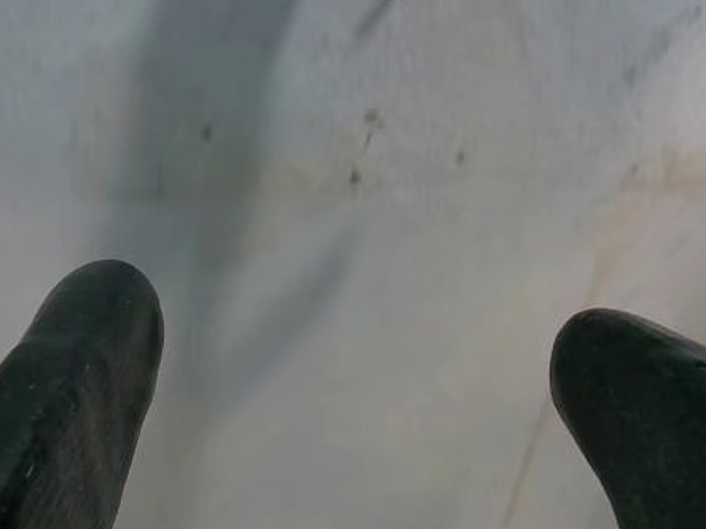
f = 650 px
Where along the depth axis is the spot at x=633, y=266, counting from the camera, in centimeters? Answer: 36.6
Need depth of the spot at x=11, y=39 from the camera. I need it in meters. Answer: 0.183
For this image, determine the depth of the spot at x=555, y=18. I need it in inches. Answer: 10.2
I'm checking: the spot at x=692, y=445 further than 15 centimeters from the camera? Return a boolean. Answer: False
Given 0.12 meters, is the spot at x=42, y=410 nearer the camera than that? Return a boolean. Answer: True
